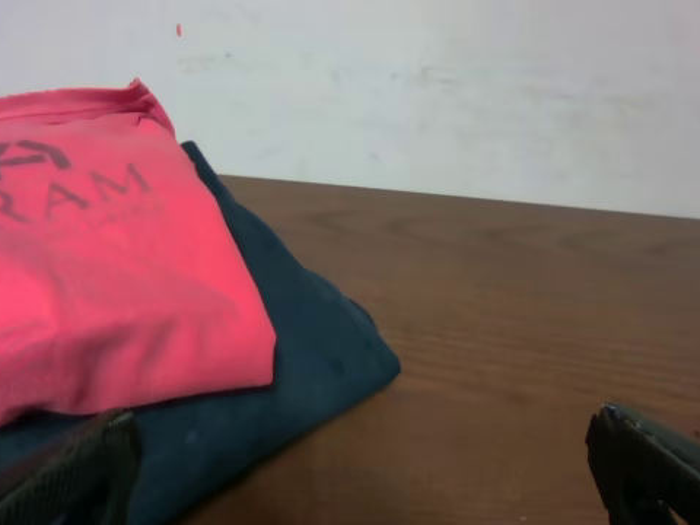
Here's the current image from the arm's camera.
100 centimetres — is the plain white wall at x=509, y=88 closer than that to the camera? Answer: yes
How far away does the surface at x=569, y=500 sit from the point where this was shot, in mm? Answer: 265 millimetres
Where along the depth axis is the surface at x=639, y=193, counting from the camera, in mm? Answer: 601 millimetres
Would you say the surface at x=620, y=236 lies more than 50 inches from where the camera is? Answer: no
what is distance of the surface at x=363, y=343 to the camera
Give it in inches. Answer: 12.0 inches
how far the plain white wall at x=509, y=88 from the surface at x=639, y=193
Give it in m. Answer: 0.231 metres
